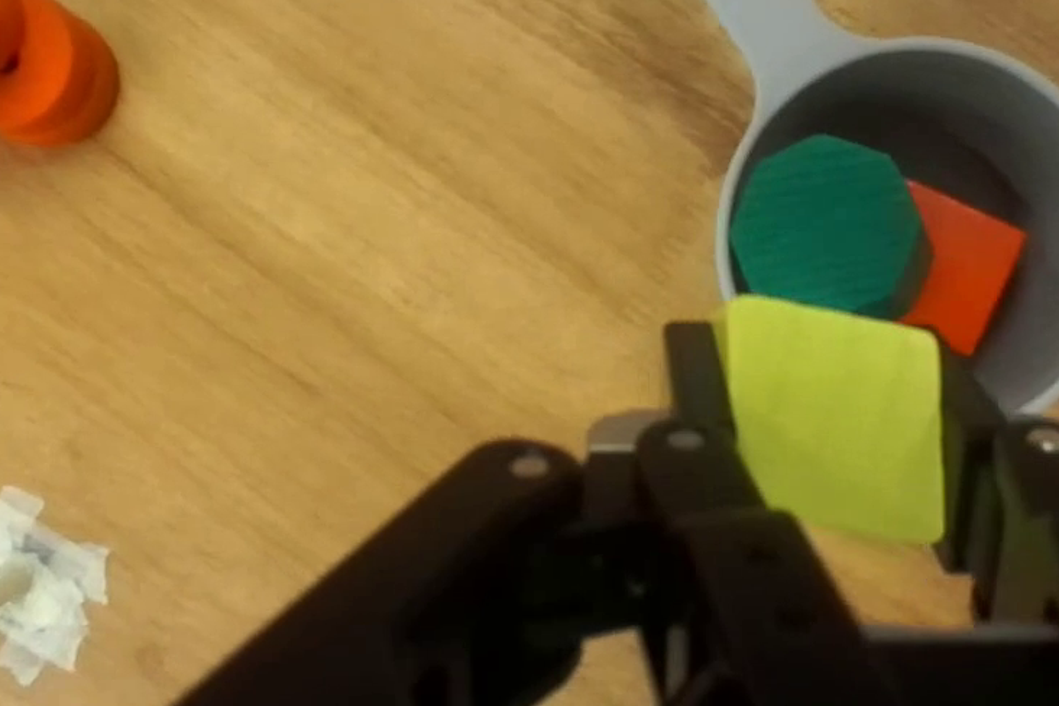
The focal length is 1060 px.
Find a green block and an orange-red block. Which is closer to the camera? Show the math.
Green block: pixel (831, 249), depth ≈ 22.2 cm
Orange-red block: pixel (972, 239), depth ≈ 24.6 cm
Depths: 22.2 < 24.6
Answer: green block
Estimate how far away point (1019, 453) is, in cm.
12.5
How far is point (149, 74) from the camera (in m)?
0.29
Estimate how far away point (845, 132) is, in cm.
27.2
